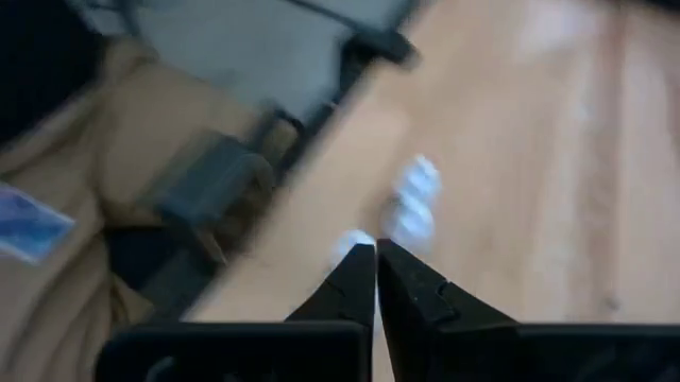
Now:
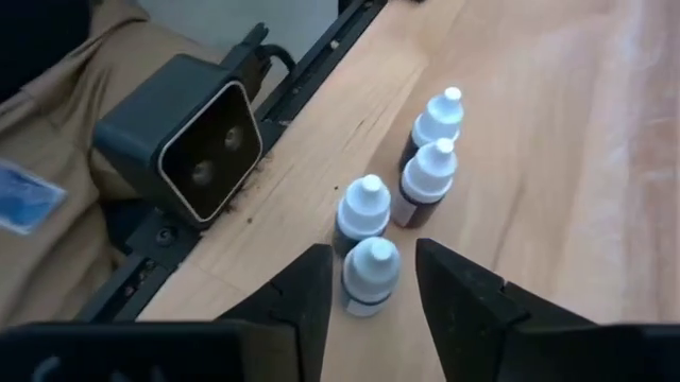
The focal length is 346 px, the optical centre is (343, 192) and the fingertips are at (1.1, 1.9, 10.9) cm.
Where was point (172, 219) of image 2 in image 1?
[196, 256]
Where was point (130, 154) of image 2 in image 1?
[179, 215]
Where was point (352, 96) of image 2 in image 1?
[346, 152]
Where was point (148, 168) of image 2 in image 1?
[193, 225]
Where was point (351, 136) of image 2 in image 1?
[344, 190]
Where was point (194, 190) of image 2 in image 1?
[221, 237]
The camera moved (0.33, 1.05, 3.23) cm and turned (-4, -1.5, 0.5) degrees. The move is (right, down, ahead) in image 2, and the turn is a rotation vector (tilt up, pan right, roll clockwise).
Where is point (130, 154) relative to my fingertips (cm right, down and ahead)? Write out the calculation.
Same point in image 1: (179, 215)
Lens distortion: small
With the camera's turn undone = (179, 215) rotated by (4, 1.5, -0.5) degrees = (190, 192)
Parallax in x = 190 - 130 = 60 px
Pixels from centre = 190 - 343 = -153 px
Depth = (focal length * move right - pixels from centre * move ahead) / parallax = (346 * 0.33 - (-153) * 3.23) / 60 = (114.18 - (-494.19)) / 60 = 608.37 / 60 = 10.1 cm
Right of the camera = (x - centre x) * depth / focal length = (130 - 343) * 10.1 / 346 = -6.2 cm
Down from the camera = (y - centre y) * depth / focal length = (154 - 192) * 10.1 / 346 = -1.1 cm
From the fingertips = (right, down, depth) - fingertips = (-6.2, -1.1, 10.1) - (1.1, 1.9, 10.9) = (-7.3, -3.0, -0.8) cm
Between the fingers? no
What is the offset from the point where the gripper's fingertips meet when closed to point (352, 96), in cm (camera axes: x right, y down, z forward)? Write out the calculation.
Same point in image 1: (346, 152)
Lens distortion: small
With the camera's turn undone = (346, 152) rotated by (4, 1.5, -0.5) degrees = (355, 127)
Parallax in y = 127 - 96 = 31 px
Pixels from centre = 127 - 192 = -65 px
Depth = (focal length * move down - pixels from centre * move ahead) / parallax = (346 * 1.05 - (-65) * 3.23) / 31 = (363.3 - (-209.95)) / 31 = 573.25 / 31 = 18.5 cm
Right of the camera = (x - centre x) * depth / focal length = (352 - 343) * 18.5 / 346 = 0.5 cm
Down from the camera = (y - centre y) * depth / focal length = (96 - 192) * 18.5 / 346 = -5.1 cm
From the fingertips = (right, down, depth) - fingertips = (0.5, -5.1, 18.5) - (1.1, 1.9, 10.9) = (-0.6, -7.0, 7.6) cm
Between the fingers? no
